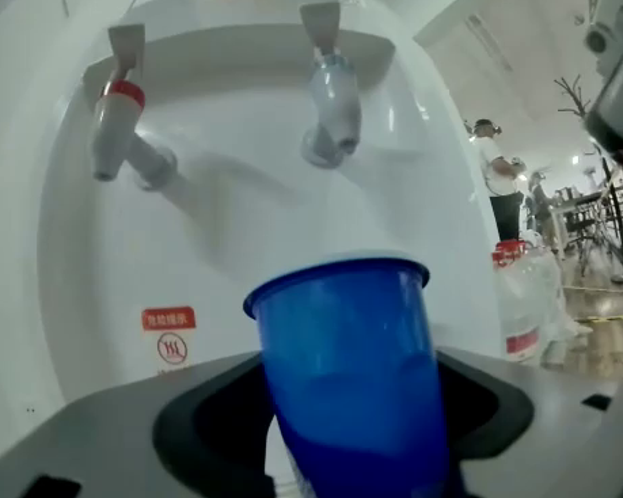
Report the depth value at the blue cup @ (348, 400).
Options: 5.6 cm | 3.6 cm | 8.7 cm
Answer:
5.6 cm
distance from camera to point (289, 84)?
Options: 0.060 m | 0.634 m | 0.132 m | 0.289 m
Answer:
0.132 m
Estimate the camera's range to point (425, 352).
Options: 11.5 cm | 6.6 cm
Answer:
6.6 cm
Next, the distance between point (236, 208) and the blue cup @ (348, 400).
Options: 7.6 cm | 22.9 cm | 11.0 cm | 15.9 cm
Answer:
11.0 cm
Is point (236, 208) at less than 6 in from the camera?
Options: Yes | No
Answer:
Yes
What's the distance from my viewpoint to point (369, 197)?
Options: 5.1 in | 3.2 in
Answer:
5.1 in
